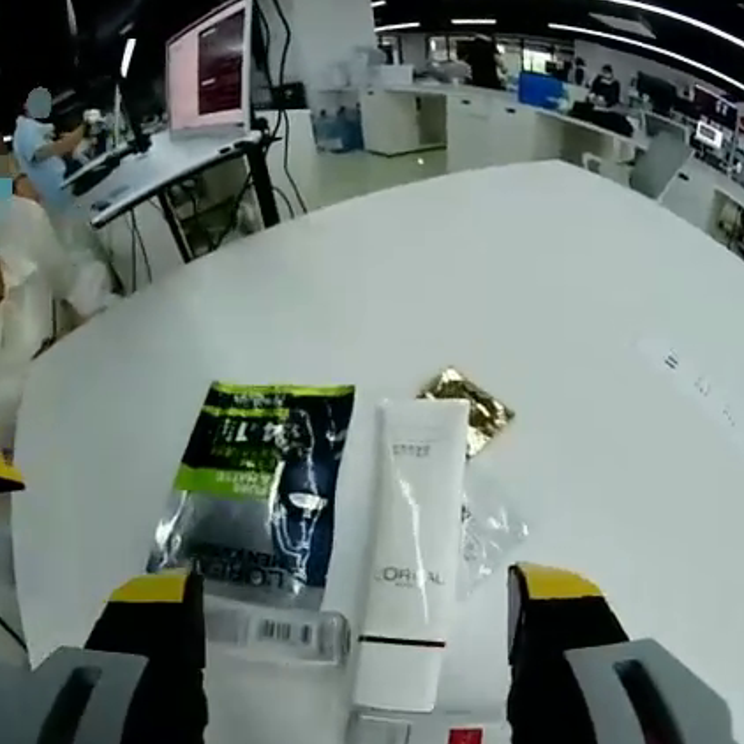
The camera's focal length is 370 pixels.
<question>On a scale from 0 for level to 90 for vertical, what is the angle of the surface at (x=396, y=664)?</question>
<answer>6°</answer>
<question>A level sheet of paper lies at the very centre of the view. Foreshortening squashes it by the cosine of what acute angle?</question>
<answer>44°</answer>
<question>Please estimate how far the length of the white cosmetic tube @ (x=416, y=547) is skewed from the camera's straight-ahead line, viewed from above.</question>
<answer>8°</answer>
